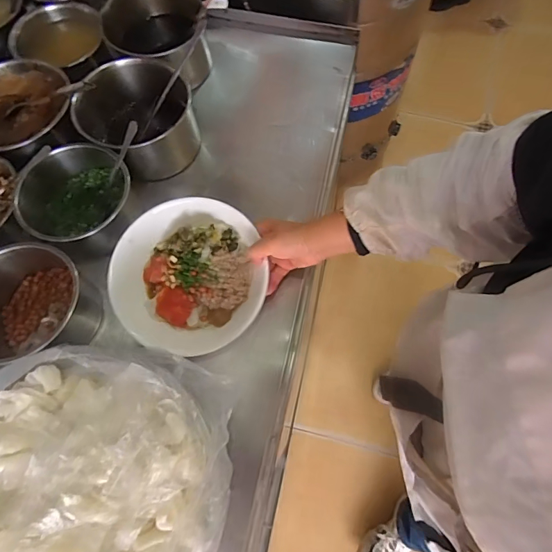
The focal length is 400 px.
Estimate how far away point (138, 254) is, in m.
0.485
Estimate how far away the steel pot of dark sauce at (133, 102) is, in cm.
59.7
